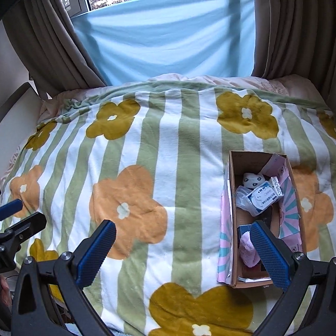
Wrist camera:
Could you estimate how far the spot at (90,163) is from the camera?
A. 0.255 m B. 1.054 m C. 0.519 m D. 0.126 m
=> C
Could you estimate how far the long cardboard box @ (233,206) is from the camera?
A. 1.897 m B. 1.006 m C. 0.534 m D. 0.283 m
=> D
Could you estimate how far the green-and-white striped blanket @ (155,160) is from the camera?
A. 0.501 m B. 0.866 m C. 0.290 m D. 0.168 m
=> A
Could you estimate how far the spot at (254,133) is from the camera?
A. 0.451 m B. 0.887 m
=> A
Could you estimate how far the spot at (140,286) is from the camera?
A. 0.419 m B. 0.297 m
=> B
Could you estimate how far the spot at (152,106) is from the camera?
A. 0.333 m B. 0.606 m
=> B
